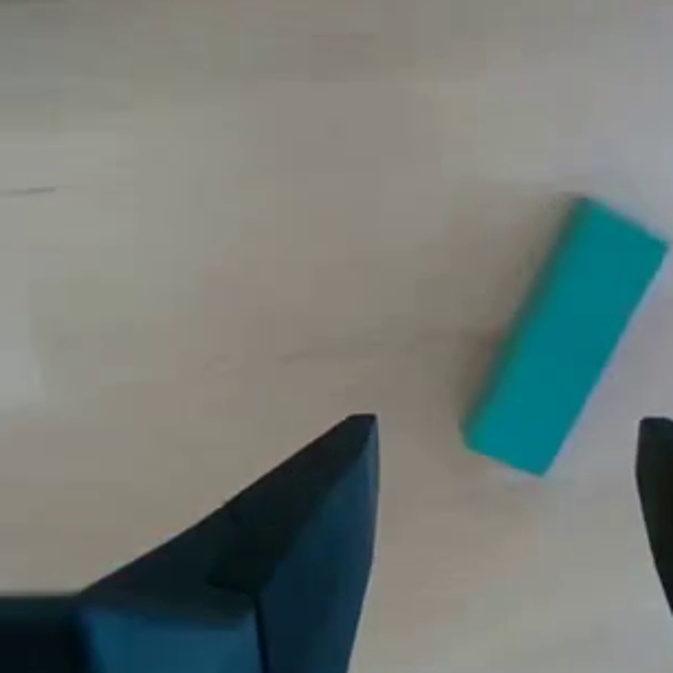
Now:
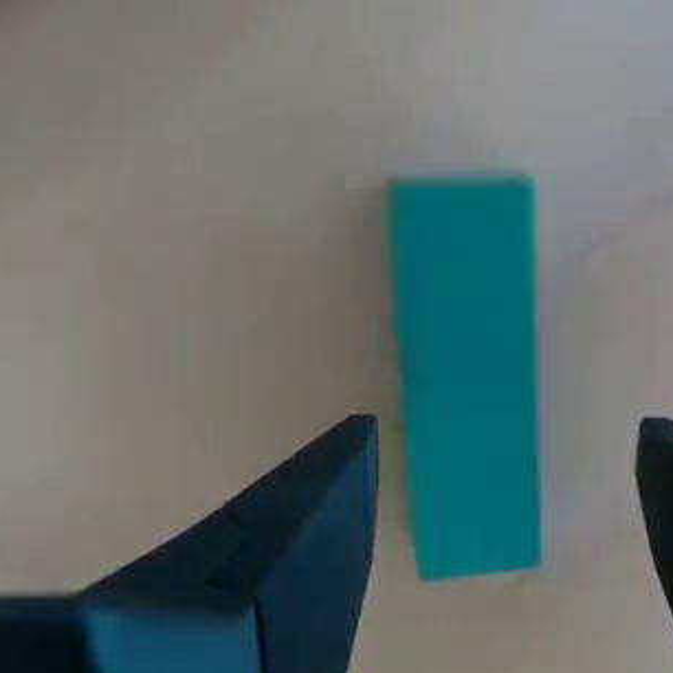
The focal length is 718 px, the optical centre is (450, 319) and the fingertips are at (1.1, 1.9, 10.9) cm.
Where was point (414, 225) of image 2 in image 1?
[584, 235]
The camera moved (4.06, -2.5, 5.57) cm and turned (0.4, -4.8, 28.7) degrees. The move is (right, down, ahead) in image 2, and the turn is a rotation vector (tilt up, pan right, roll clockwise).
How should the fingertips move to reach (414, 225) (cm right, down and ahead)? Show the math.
In image 1: (584, 235)
Lens distortion: small
Without the rotation = (584, 235) rotated by (-0.4, 4.8, -28.7) degrees = (588, 169)
Disparity in x = 588 − 414 = 174 px
Pixels from centre = 588 − 450 = 138 px
Depth = (focal length × move right − pixels from centre × move ahead) ÷ disparity = (718 × 4.06 − 138 × 5.57) ÷ 174 = (2915.08 − 768.66) ÷ 174 = 2146.42 ÷ 174 = 12.3 cm
Right of the camera = (x − centre x) × depth ÷ focal length = (414 − 450) × 12.3 ÷ 718 = -0.6 cm
Down from the camera = (y − centre y) × depth ÷ focal length = (225 − 319) × 12.3 ÷ 718 = -1.6 cm
Offset = (right, down, depth) − fingertips = (-0.6, -1.6, 12.3) − (1.1, 1.9, 10.9) = (-1.7, -3.5, 1.4) cm
Would the fingertips close on that exact spot? no
